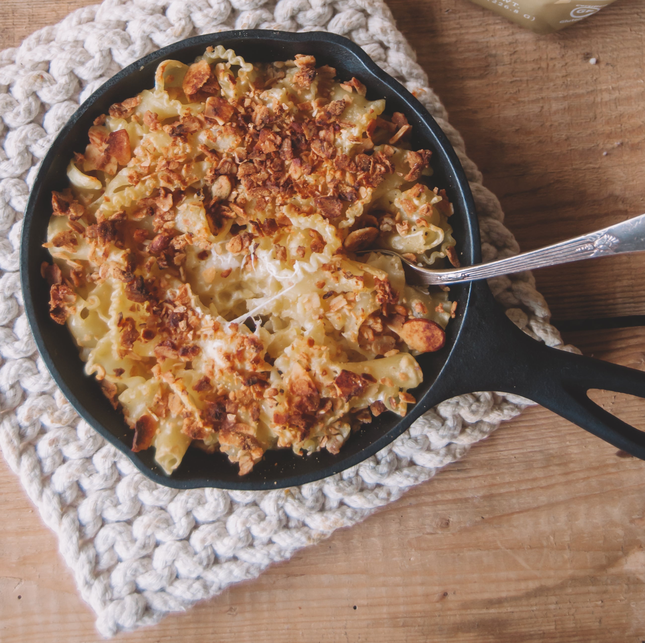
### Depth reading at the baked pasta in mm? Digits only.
364

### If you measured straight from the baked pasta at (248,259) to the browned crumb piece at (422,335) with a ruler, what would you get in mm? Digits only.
86

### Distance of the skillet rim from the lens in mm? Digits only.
359

